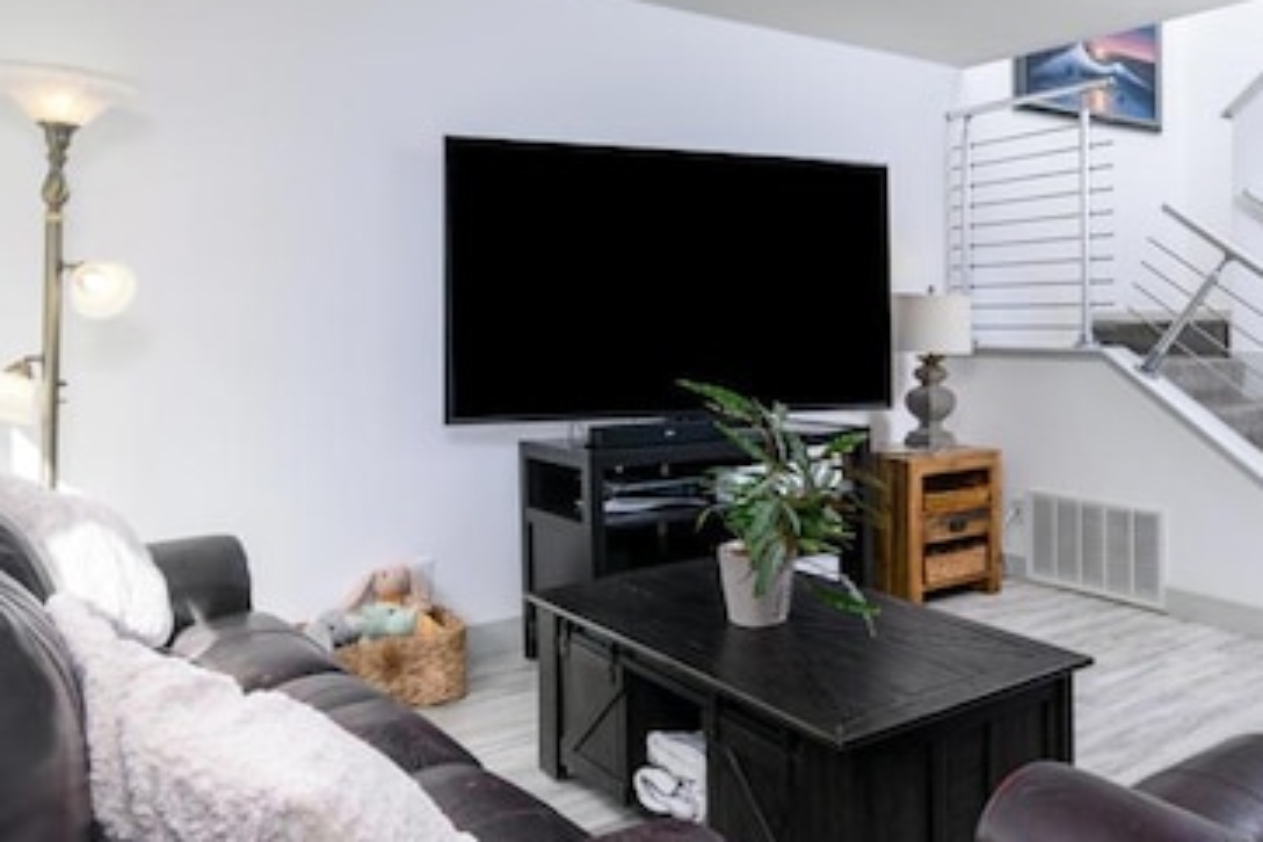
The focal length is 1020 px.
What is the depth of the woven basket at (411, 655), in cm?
306.6
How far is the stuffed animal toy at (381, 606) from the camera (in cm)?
325.2
